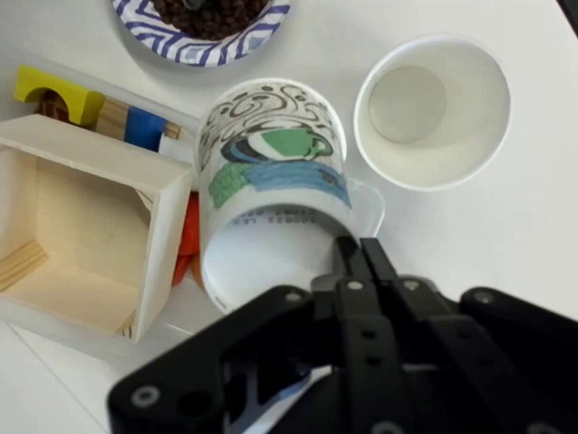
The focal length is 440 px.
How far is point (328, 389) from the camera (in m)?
0.09
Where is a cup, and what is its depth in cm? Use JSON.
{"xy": [431, 115], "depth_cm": 34.6}
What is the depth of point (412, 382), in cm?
9.1
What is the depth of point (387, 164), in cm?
29.2
